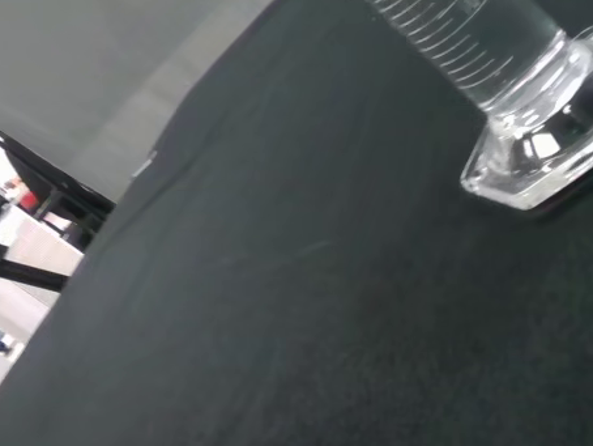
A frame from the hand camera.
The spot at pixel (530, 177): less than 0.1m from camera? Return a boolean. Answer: false
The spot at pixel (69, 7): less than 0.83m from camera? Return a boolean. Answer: false
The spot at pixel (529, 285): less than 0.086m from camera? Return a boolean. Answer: false
